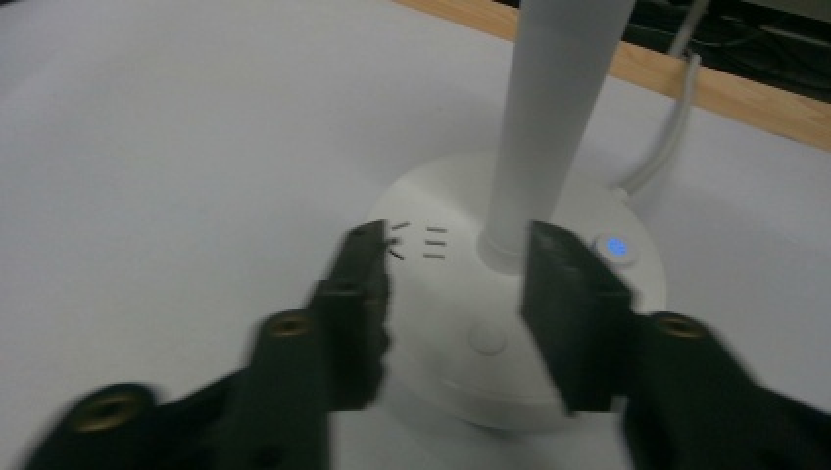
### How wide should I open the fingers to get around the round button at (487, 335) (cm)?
1.2 cm, roughly.

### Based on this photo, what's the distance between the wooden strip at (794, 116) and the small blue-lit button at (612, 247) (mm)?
approx 260 mm

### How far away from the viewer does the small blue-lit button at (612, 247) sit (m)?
Estimated at 0.161 m.

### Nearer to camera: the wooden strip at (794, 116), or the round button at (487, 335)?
Looks like the round button.

